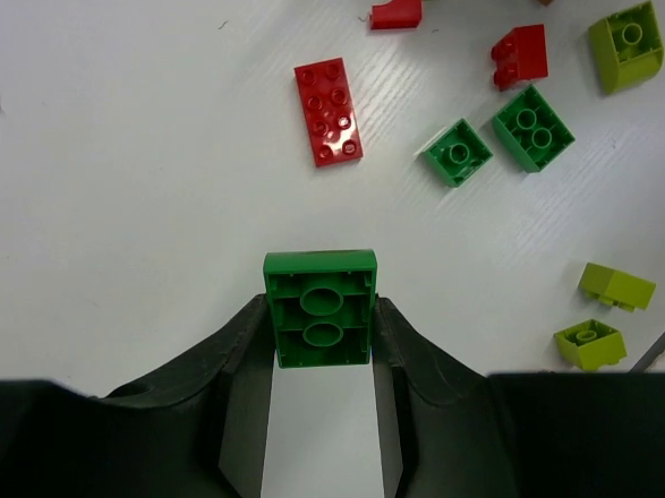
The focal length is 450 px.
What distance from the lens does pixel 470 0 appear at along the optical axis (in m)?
0.29

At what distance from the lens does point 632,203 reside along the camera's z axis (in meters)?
0.31

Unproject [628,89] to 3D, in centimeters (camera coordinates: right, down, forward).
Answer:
(20.6, -11.1, 30.1)

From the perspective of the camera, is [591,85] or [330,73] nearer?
[330,73]

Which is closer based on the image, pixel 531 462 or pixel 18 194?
pixel 531 462

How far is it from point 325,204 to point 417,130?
3.16 inches

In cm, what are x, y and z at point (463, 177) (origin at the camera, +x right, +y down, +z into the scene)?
(8.6, -4.7, 28.8)

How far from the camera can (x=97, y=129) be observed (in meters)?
0.30

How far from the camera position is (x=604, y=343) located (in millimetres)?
292

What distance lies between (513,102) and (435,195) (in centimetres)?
7.7

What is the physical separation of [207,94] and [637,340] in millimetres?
357

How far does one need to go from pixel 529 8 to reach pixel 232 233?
0.25m

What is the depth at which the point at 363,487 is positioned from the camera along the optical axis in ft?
1.09

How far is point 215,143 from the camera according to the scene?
0.985 ft

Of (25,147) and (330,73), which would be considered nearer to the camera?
(330,73)

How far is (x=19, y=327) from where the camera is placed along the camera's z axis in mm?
313

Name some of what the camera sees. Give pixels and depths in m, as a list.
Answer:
- flat red brick (327, 110): 0.282 m
- green brick (320, 283): 0.131 m
- white table (113, 183): 0.302 m

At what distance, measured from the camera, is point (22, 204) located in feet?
0.99
